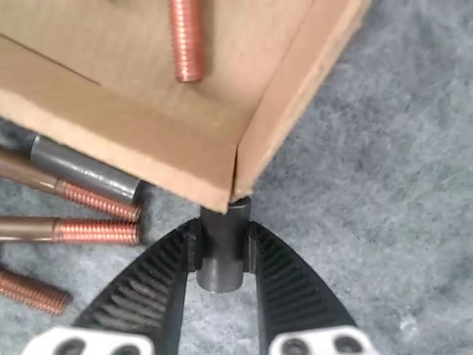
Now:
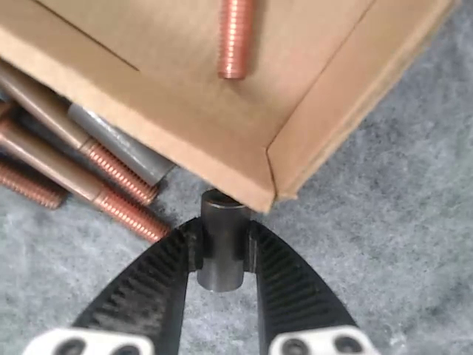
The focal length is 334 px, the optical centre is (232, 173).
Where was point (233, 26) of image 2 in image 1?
[182, 29]
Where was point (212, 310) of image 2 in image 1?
[214, 311]
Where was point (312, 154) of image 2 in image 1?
[264, 146]
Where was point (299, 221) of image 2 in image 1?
[287, 212]
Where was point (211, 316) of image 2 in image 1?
[213, 317]
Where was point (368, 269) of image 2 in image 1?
[366, 253]
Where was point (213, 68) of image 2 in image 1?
[172, 73]
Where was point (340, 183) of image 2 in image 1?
[323, 169]
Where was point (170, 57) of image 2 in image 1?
[130, 67]
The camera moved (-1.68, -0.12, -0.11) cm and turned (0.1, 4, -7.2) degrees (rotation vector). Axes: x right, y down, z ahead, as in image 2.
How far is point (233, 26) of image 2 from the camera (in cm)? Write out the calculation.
Match in image 1: (182, 29)
Lens distortion: small
Corrected for the turn = (182, 29) rotated by (-0.1, -4, 7.2) degrees = (177, 21)
Disparity in x = 177 − 233 = -56 px
Pixels from centre = 177 − 232 = -55 px
Depth = (focal length × move right − pixels from centre × move ahead) / disparity = (334 × (-1.68) − (-55) × (-0.11)) / (-56) = (-561.12 − 6.05) / (-56) = -567.17 / (-56) = 10.1 cm
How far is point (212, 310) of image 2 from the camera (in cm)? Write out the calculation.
Match in image 1: (214, 311)
Lens distortion: small
Corrected for the turn = (214, 311) rotated by (-0.1, -4, 7.2) degrees = (173, 308)
Disparity in x = 173 − 212 = -39 px
Pixels from centre = 173 − 232 = -59 px
Depth = (focal length × move right − pixels from centre × move ahead) / disparity = (334 × (-1.68) − (-59) × (-0.11)) / (-39) = (-561.12 − 6.49) / (-39) = -567.61 / (-39) = 14.6 cm
